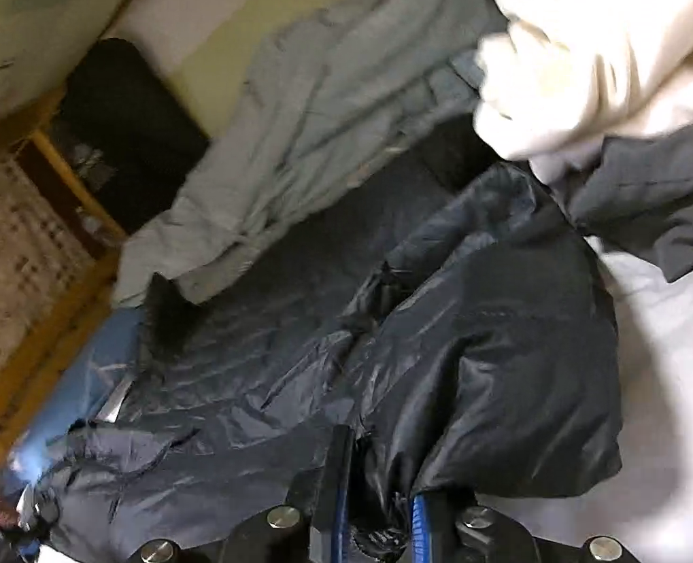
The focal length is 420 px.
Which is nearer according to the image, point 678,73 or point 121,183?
point 678,73

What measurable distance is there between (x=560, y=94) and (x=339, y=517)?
218mm

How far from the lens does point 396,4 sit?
0.638 meters

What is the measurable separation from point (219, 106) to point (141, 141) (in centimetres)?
28.0

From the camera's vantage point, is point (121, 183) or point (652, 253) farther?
point (121, 183)

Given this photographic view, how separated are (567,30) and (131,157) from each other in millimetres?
1339

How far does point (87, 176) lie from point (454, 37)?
1248 mm

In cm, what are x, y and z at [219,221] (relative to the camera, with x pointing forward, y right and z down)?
(96.9, -30.6, -14.8)

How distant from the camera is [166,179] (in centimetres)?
125.2

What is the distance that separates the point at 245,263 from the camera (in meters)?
0.837

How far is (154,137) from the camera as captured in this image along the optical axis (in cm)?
116.6

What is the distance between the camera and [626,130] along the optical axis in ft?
0.602

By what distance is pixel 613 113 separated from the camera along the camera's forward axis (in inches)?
7.01

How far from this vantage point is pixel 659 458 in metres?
0.117

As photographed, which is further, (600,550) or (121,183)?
(121,183)

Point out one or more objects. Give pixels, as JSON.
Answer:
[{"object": "cream garment", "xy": [651, 6]}]

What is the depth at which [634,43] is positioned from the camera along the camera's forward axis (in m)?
0.152

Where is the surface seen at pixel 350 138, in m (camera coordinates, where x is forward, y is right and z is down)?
(0.811, 0.005, -0.290)
